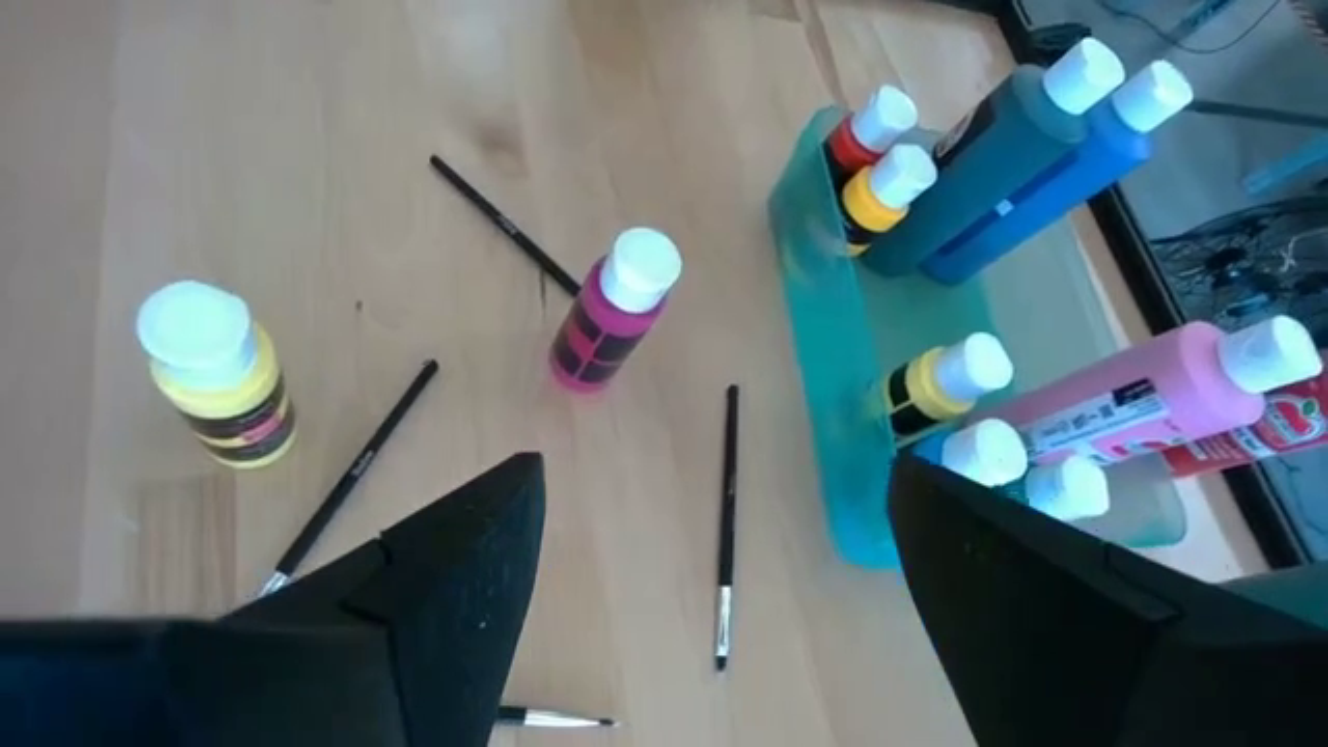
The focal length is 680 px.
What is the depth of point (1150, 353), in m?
0.31
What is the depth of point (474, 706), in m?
0.08
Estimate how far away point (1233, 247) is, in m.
1.69
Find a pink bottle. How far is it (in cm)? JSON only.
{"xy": [1177, 386], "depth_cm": 29.3}
